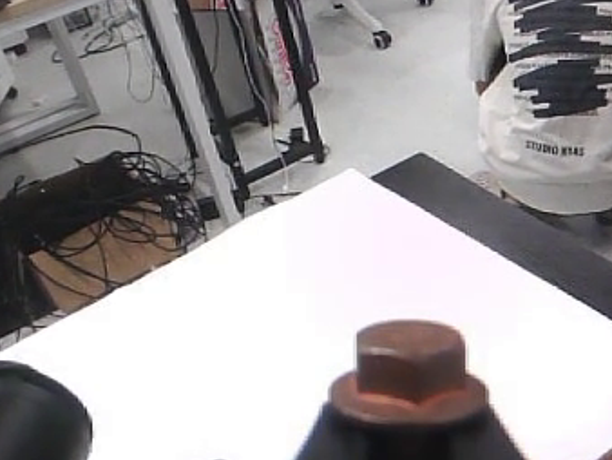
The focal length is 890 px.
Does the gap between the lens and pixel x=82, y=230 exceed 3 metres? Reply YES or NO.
NO.
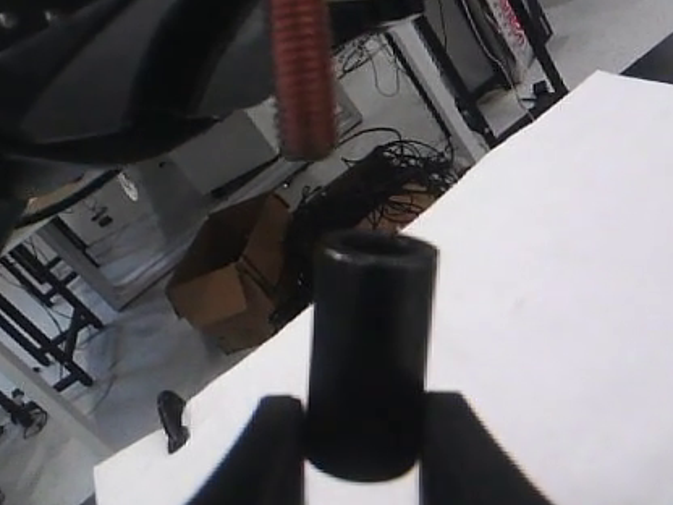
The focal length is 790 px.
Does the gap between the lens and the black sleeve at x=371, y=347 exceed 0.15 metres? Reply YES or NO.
NO.
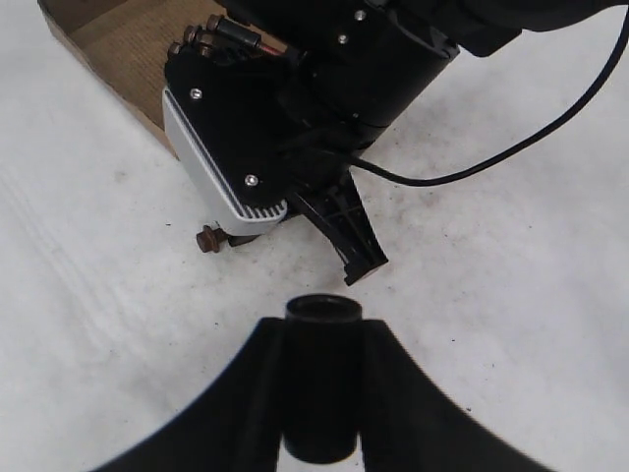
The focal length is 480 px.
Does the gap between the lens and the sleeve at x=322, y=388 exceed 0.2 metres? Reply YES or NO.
NO.
